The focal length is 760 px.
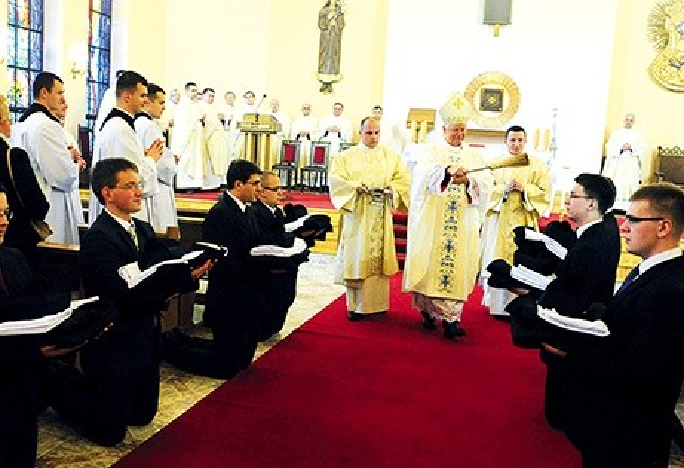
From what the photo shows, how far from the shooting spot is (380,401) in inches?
191

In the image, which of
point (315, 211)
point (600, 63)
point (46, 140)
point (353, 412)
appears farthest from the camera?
point (600, 63)

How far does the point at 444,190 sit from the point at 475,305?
1.96 metres

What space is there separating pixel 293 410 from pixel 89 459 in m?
1.29

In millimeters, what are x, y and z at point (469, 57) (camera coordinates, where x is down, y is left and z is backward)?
(-3821, -2755, -16846)

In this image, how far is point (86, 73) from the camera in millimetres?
14867

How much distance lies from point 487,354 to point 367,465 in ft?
8.38

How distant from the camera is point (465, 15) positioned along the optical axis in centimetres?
1687

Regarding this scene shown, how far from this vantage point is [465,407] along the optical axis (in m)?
4.84

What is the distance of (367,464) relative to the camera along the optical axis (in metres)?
3.88

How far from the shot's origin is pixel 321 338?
6321 millimetres

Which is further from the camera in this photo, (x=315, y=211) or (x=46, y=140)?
(x=315, y=211)

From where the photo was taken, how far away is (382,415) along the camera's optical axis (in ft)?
15.1

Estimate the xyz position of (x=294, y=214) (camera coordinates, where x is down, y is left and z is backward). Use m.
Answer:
(-0.16, 0.39, -6.18)

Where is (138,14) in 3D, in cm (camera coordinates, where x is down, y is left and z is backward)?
(-468, 433, -1622)

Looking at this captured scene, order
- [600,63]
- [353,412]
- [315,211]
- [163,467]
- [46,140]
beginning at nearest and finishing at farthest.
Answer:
[163,467] < [353,412] < [46,140] < [315,211] < [600,63]

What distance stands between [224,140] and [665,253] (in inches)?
546

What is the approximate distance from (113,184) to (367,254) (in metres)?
3.40

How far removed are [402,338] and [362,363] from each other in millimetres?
921

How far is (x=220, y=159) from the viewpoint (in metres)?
16.3

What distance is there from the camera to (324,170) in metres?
16.1

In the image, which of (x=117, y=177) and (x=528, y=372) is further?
(x=528, y=372)
